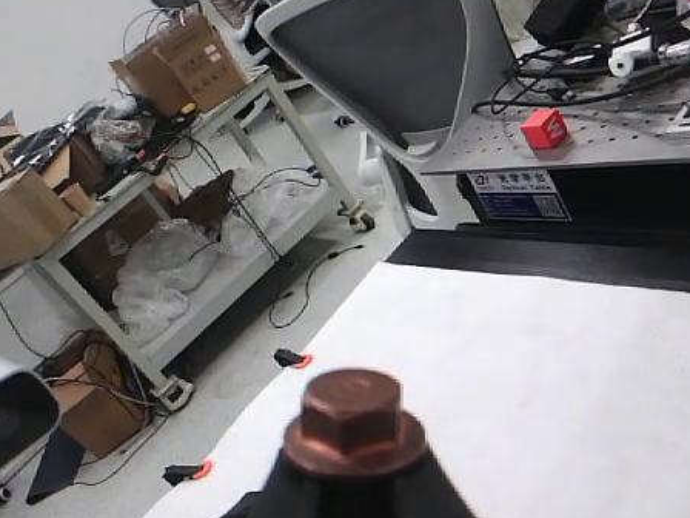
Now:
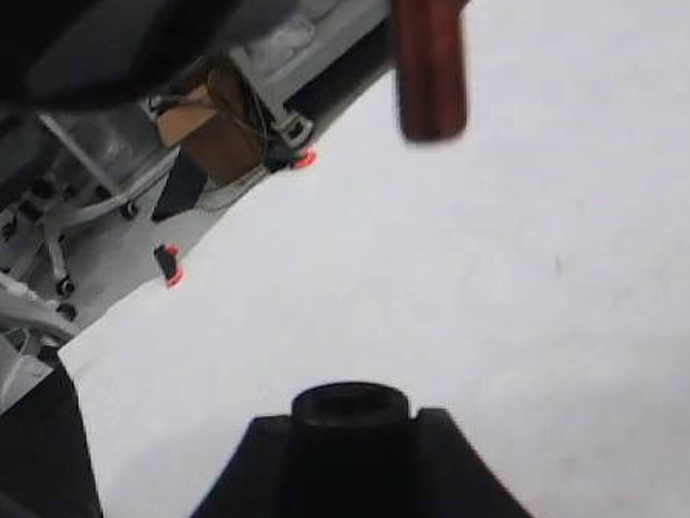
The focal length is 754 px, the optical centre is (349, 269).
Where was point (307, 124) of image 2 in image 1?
[186, 386]
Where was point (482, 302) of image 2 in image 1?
out of view
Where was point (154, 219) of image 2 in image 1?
[30, 502]
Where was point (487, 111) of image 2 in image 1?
hidden
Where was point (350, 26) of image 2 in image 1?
[221, 294]
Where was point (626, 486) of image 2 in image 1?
out of view
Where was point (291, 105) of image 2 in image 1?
[170, 371]
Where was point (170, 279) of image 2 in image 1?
out of view
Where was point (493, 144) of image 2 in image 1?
hidden
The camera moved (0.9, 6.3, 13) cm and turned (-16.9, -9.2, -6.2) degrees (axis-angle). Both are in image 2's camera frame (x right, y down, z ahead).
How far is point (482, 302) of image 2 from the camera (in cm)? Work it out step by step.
Match in image 1: out of view, so can't triangulate
Depth ≈ 42.8 cm
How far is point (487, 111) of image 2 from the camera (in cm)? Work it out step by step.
Match in image 1: hidden, so can't triangulate
Depth ≈ 56.3 cm
